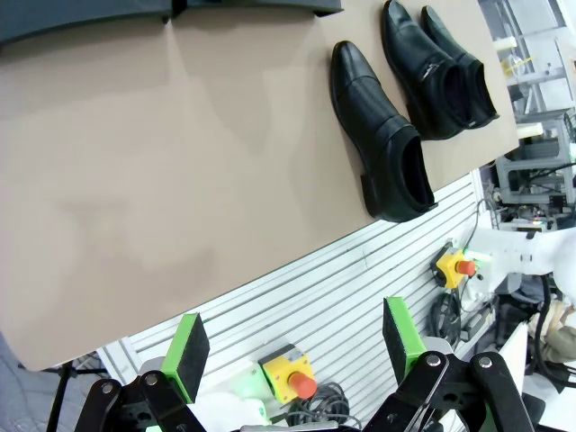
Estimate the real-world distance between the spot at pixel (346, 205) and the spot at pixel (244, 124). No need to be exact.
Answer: roughly 19 centimetres
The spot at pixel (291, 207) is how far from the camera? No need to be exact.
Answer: roughly 42 centimetres
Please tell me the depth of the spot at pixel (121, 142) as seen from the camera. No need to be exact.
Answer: roughly 31 centimetres
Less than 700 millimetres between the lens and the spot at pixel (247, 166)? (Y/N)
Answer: Y
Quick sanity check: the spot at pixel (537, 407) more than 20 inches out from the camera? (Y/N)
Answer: Y
